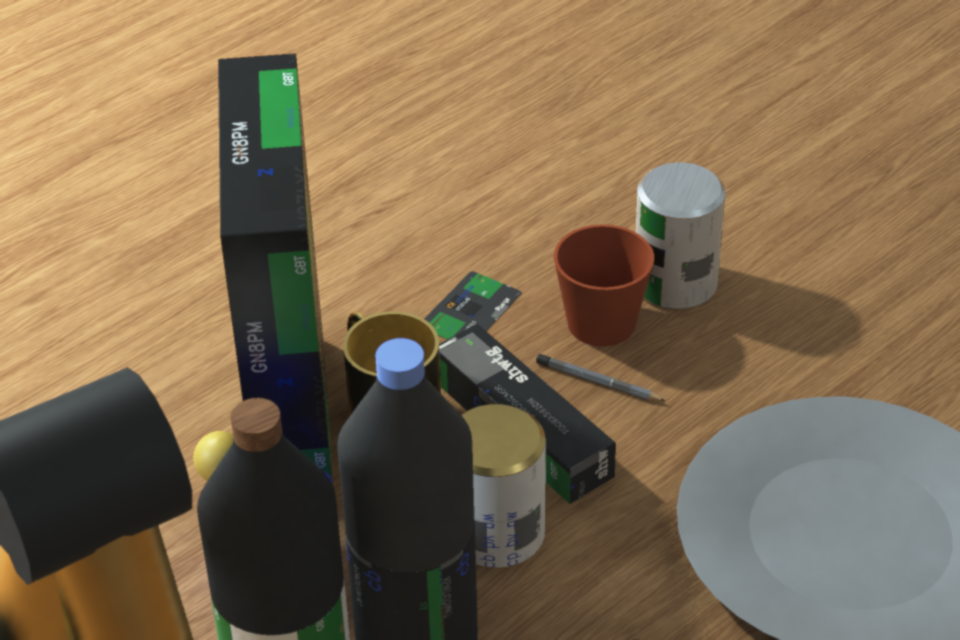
viewer distance to the plate located at (829, 521):
5.1 feet
extra depth of the box located at (514, 383) over the bottle located at (271, 537):
1.3 feet
the card located at (471, 305) camera depth:
5.8 feet
depth reading for the surface at (181, 559):
5.1 feet
distance camera to the surface at (238, 356):
4.7 feet
